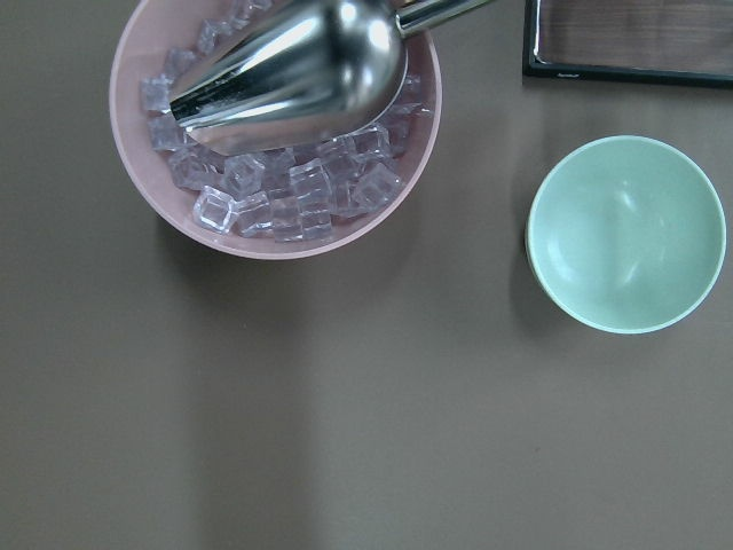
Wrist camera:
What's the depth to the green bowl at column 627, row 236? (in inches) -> 15.9
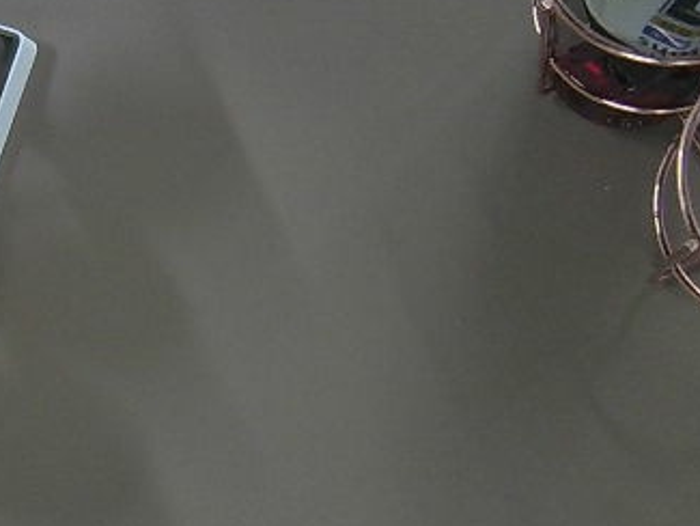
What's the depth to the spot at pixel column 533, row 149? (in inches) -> 16.9
